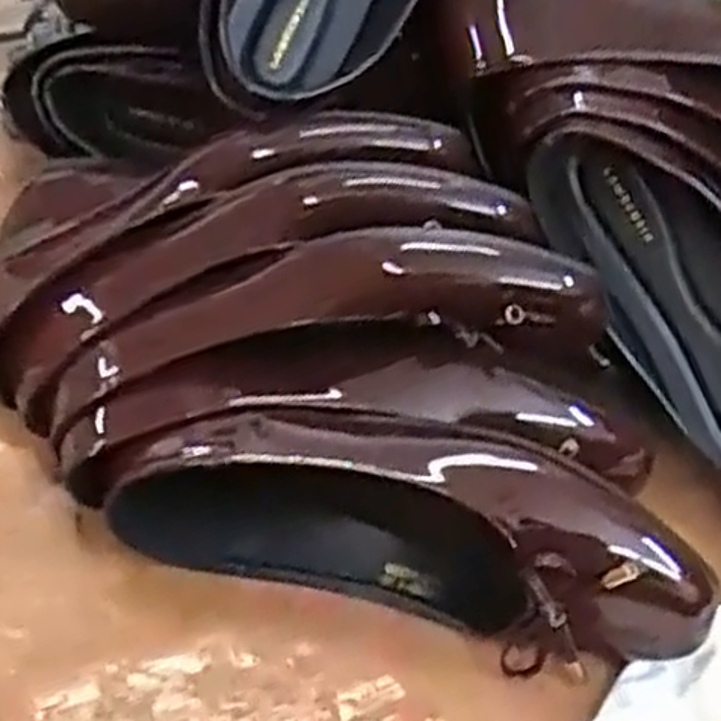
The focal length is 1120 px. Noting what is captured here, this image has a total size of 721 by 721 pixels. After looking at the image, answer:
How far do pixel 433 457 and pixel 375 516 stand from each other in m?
0.04

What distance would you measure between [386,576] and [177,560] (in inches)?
3.53

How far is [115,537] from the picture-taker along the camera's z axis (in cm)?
48.8

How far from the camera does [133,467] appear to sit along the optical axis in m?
0.45

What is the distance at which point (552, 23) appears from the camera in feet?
1.65

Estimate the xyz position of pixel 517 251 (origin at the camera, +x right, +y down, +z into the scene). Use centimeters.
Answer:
(6.4, -4.4, 45.3)

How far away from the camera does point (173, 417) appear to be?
0.46 metres

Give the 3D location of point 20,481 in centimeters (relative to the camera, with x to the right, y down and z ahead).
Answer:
(-15.2, 5.5, 51.6)

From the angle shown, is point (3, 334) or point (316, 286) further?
point (3, 334)

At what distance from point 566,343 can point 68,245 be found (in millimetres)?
230

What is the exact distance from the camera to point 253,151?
0.49m

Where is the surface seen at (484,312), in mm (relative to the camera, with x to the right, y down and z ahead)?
(51, -20, 459)

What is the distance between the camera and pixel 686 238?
0.51 m

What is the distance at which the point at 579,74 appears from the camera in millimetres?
494

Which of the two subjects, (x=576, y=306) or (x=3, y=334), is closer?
(x=576, y=306)

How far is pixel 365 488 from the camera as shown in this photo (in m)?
0.45

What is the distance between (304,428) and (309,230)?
8.3 cm

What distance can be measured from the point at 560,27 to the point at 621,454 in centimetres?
19.1

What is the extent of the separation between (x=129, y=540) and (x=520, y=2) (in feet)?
0.95

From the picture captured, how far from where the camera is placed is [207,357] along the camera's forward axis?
46.8 centimetres
